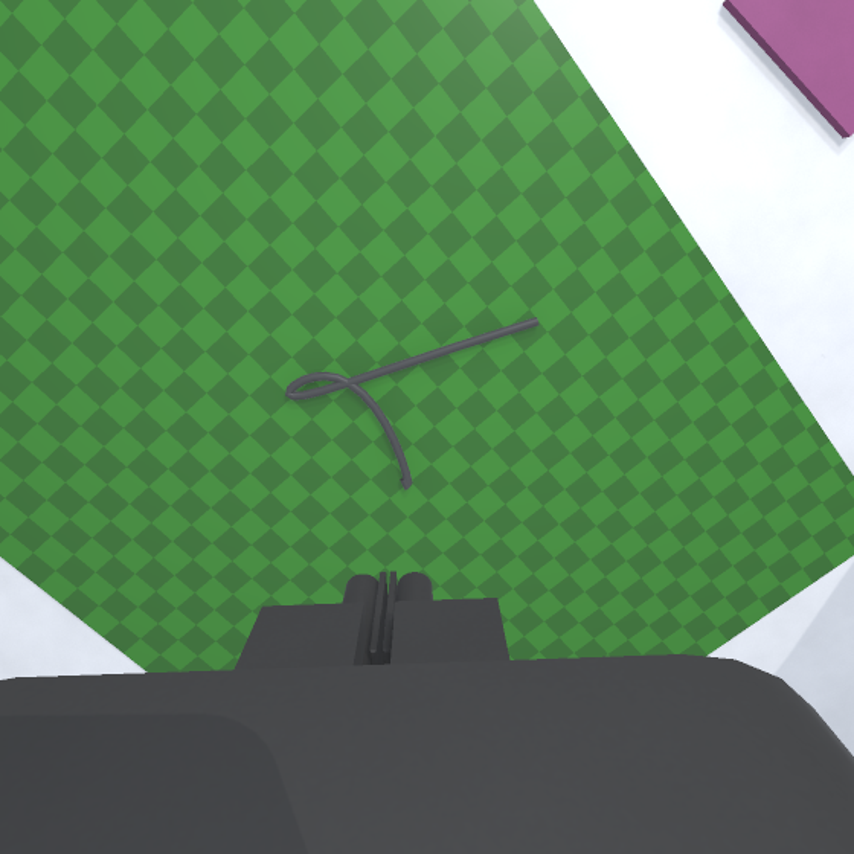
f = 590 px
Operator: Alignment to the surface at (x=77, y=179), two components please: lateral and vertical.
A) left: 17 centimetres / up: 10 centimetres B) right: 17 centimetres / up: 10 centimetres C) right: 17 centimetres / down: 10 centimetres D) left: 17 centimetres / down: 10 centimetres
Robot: A
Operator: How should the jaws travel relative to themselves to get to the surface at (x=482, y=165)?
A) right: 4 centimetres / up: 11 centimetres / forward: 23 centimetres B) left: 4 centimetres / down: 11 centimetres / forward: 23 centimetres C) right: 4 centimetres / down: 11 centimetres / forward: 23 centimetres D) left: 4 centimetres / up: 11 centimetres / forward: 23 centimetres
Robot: A
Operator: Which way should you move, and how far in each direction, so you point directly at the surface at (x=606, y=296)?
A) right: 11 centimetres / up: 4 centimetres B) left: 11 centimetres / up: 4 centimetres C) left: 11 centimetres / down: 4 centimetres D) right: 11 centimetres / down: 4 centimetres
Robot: A
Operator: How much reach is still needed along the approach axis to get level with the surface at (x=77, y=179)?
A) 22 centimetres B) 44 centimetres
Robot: A
